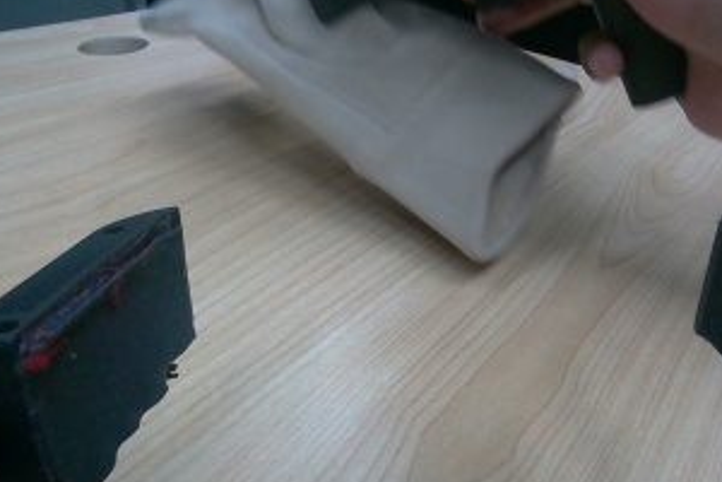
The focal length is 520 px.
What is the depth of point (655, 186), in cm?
26.8
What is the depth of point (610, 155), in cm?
29.4
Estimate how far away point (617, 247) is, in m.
0.223
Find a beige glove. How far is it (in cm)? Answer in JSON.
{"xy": [431, 104], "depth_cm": 20.4}
